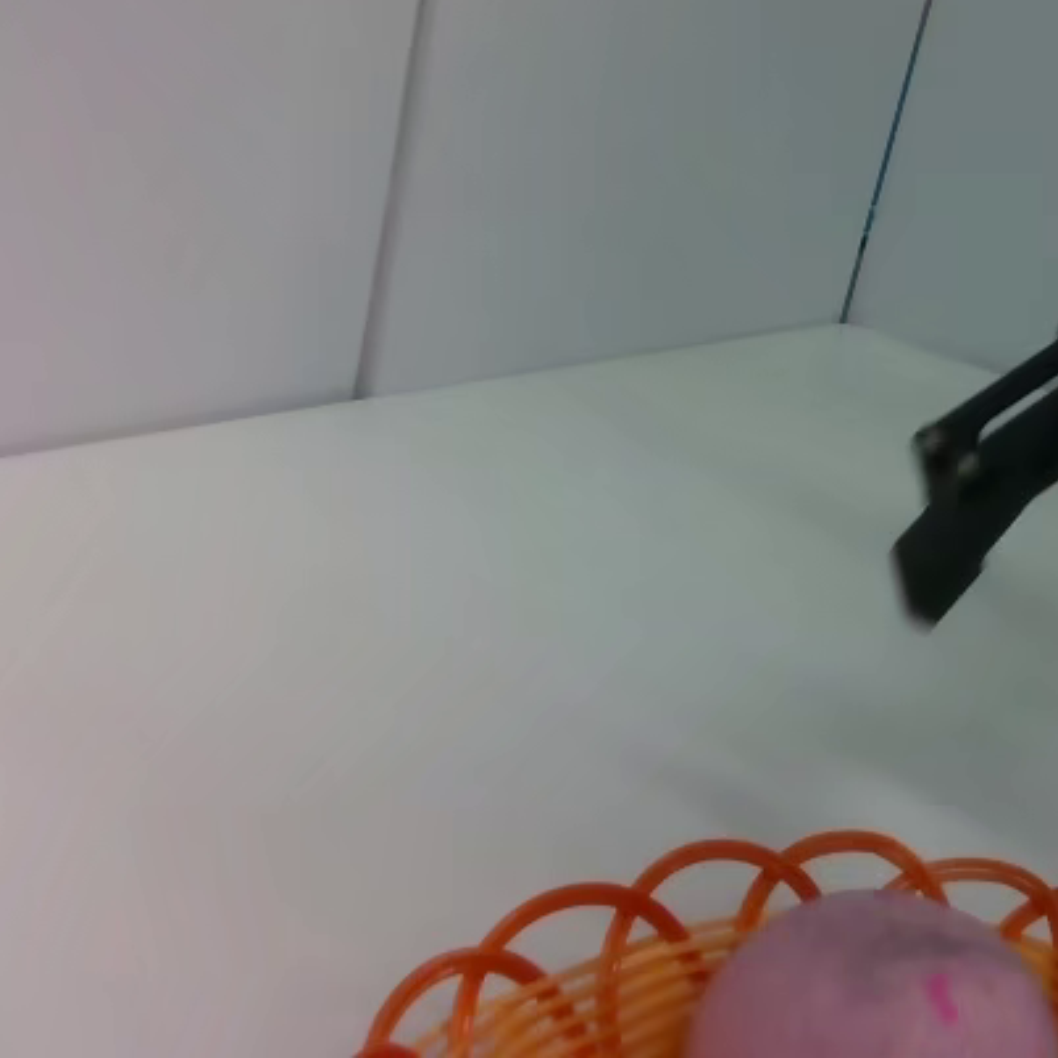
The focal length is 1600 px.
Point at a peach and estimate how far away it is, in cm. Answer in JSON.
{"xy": [867, 985], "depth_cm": 25.1}
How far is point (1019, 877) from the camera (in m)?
0.317
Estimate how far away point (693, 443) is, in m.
0.640
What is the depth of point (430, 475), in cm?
54.2
